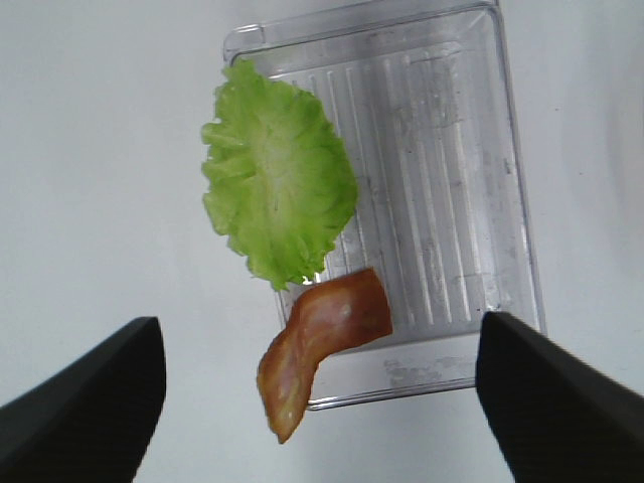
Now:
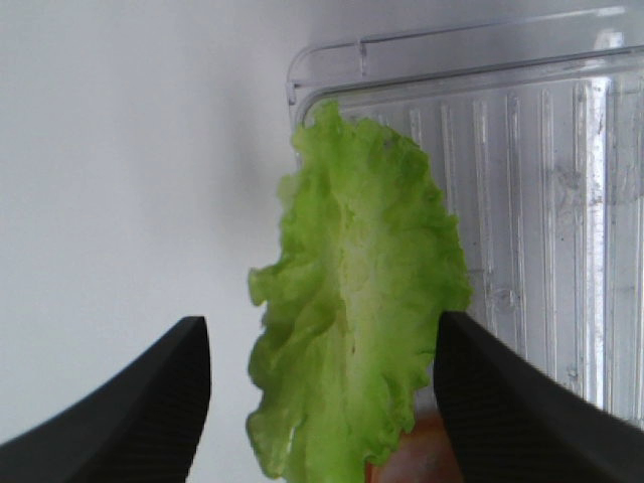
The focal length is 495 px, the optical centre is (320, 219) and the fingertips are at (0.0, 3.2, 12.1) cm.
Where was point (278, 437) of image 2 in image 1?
[222, 216]
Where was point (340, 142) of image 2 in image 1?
[258, 86]
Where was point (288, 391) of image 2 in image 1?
[226, 196]
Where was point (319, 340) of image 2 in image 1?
[247, 183]
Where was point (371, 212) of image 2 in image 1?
[287, 135]
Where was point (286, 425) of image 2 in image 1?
[226, 213]
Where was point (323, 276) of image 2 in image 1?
[249, 149]
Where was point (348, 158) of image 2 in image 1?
[267, 100]
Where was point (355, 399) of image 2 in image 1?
[278, 236]
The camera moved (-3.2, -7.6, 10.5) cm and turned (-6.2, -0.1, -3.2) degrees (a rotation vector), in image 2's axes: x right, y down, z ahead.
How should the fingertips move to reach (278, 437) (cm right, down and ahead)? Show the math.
Match in image 1: (222, 216)
Lens distortion: small
With the camera's turn undone = (222, 216) rotated by (6.2, 0.1, 3.2) degrees = (224, 157)
Shift in y = 157 − 437 = -280 px
Pixels from centre = 157 − 219 = -62 px
Depth = (focal length × move down − pixels from centre × move ahead) ÷ shift = (495 × (-7.6) − (-62) × 10.5) ÷ (-280) = (-3762 − (-651)) ÷ (-280) = -3111 ÷ (-280) = 11.1 cm
Right of the camera = (x − centre x) × depth ÷ focal length = (278 − 320) × 11.1 ÷ 495 = -0.9 cm
Down from the camera = (y − centre y) × depth ÷ focal length = (437 − 219) × 11.1 ÷ 495 = 4.9 cm
Offset = (right, down, depth) − fingertips = (-0.9, 4.9, 11.1) − (0.0, 3.2, 12.1) = (-0.9, 1.7, -1.0) cm
Would closing now pinch that exact spot? maybe
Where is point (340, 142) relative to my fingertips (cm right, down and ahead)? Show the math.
Match in image 1: (258, 86)
Lens distortion: small
With the camera's turn undone = (258, 86) rotated by (6.2, 0.1, 3.2) degrees = (266, 23)
Shift in y = 23 − 142 = -119 px
Pixels from centre = 23 − 219 = -196 px
Depth = (focal length × move down − pixels from centre × move ahead) ÷ shift = (495 × (-7.6) − (-196) × 10.5) ÷ (-119) = (-3762 − (-2058)) ÷ (-119) = -1704 ÷ (-119) = 14.3 cm
Right of the camera = (x − centre x) × depth ÷ focal length = (340 − 320) × 14.3 ÷ 495 = 0.6 cm
Down from the camera = (y − centre y) × depth ÷ focal length = (142 − 219) × 14.3 ÷ 495 = -2.2 cm
Offset = (right, down, depth) − fingertips = (0.6, -2.2, 14.3) − (0.0, 3.2, 12.1) = (0.6, -5.4, 2.2) cm
Would closing now pinch that exact spot? no
